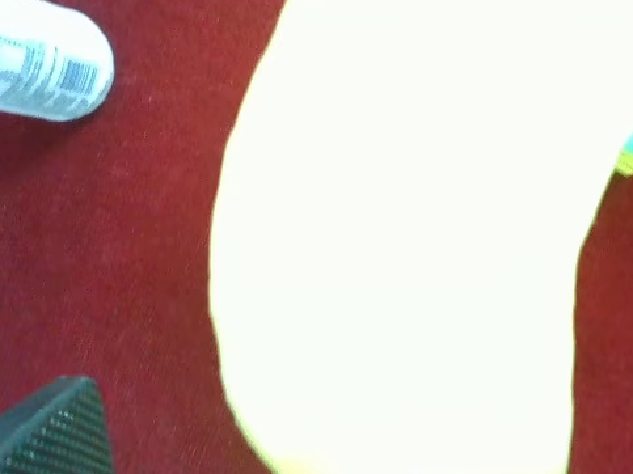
> How far is the white bottle from the tool's pointing line, up or down, in the wrist camera image? Measure in cm. Leave out the unit. Positive means down.
-0.9
> How far to the left or right of where the gripper is pointing is the white bottle? Measure in cm. Leave out the unit. Positive means right.
-14.5
> What advance is still needed to bring the fingertips level with the white bottle? Measure in cm. Leave out the unit.
22.8
